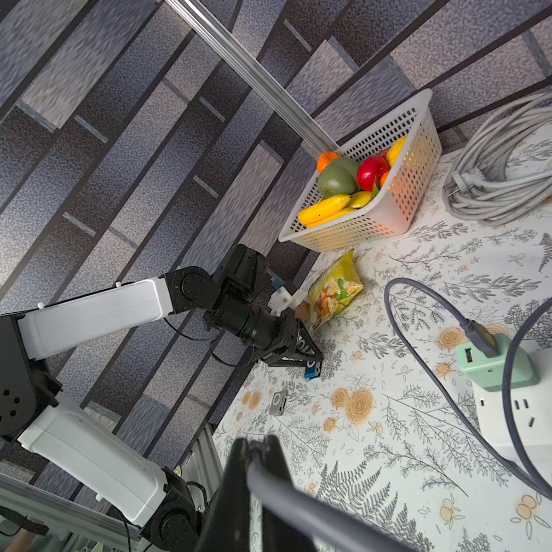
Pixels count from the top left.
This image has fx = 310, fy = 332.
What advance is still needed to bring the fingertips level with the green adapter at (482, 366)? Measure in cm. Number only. 13.9
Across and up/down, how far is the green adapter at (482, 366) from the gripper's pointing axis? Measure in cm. 19.0 right / 8.9 down
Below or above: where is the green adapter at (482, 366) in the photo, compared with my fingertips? above
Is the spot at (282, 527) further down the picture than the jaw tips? yes
